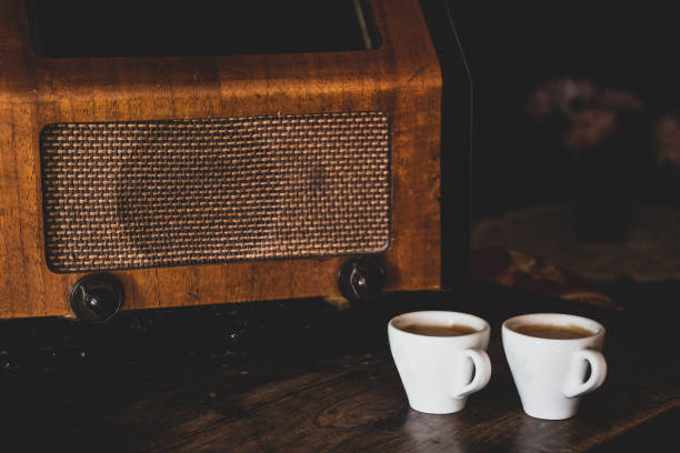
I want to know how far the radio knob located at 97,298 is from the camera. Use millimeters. About 841 millimeters
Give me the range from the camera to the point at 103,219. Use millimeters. About 850 millimeters
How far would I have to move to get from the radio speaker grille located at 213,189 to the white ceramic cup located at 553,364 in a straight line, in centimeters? About 26.6 centimeters
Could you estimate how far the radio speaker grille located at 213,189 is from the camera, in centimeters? About 86.7 centimeters
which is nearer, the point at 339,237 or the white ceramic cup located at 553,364 The white ceramic cup located at 553,364
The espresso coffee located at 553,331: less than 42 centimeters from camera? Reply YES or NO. NO
